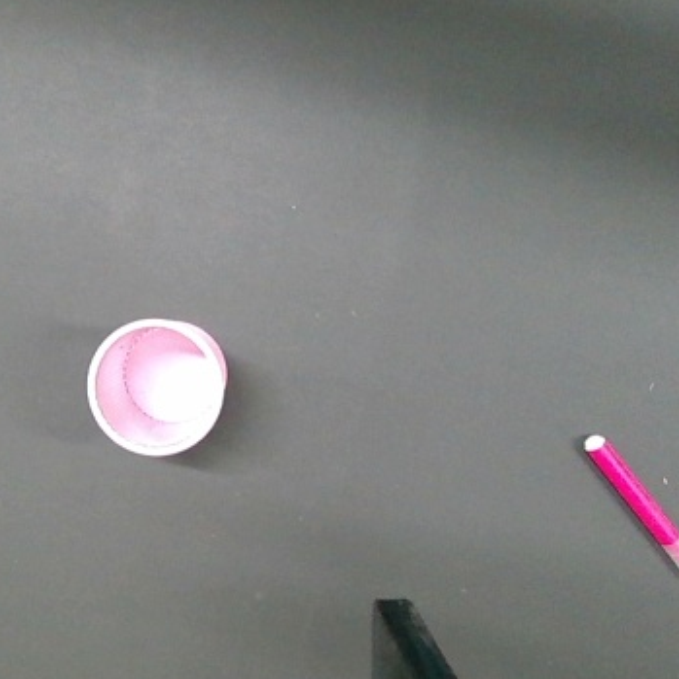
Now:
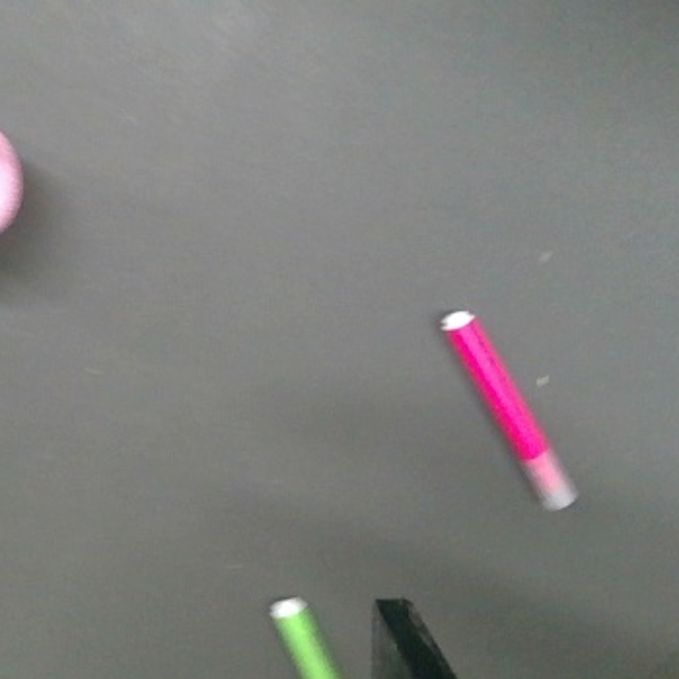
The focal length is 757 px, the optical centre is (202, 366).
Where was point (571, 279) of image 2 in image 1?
[675, 401]
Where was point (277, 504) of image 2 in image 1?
[465, 611]
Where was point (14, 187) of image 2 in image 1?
[227, 377]
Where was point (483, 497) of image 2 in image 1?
[634, 581]
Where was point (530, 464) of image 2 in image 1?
[669, 548]
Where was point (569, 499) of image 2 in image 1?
out of view
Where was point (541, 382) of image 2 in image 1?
[666, 482]
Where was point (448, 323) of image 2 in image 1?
[587, 445]
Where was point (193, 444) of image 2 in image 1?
[390, 569]
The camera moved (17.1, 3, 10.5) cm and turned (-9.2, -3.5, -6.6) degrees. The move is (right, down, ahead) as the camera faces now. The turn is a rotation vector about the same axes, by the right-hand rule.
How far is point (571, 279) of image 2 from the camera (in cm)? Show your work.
Match in image 1: (675, 401)
Lens distortion: small
Without the rotation = (675, 401) rotated by (9.2, 3.5, 6.6) degrees = (741, 338)
Disparity in x = 741 - 571 = 170 px
Pixels from centre = 741 - 202 = 539 px
Depth = (focal length * move right - pixels from centre * move ahead) / disparity = (757 * 17.1 - 539 * 10.5) / 170 = (12944.7 - 5659.5) / 170 = 7285.2 / 170 = 42.9 cm
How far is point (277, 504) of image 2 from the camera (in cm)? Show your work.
Match in image 1: (465, 611)
Lens distortion: small
Without the rotation = (465, 611) rotated by (9.2, 3.5, 6.6) degrees = (483, 517)
Disparity in x = 483 - 277 = 206 px
Pixels from centre = 483 - 202 = 281 px
Depth = (focal length * move right - pixels from centre * move ahead) / disparity = (757 * 17.1 - 281 * 10.5) / 206 = (12944.7 - 2950.5) / 206 = 9994.2 / 206 = 48.5 cm
